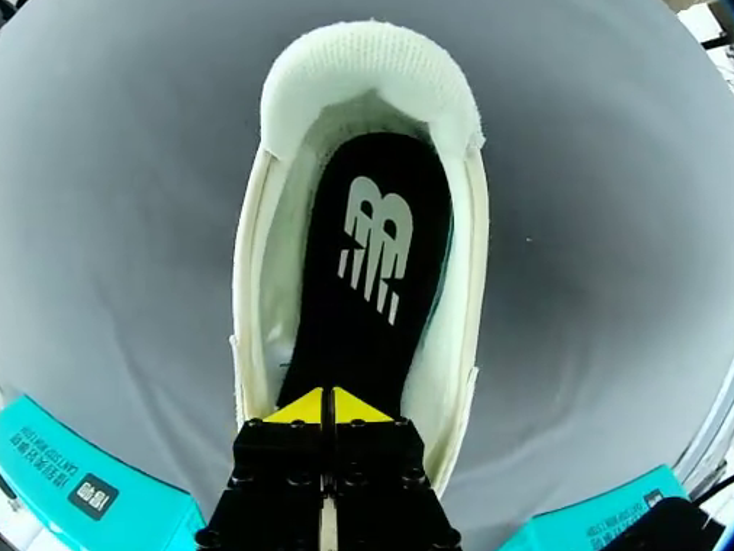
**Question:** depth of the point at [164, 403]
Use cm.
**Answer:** approx. 19.9cm

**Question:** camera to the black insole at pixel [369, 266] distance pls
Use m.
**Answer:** approx. 0.128m

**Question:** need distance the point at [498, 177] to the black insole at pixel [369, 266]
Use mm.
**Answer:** approx. 96mm

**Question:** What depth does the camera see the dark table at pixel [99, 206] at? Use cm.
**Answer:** approx. 15.9cm

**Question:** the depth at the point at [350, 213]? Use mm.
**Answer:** approx. 124mm

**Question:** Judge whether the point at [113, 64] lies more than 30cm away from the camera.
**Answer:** nope

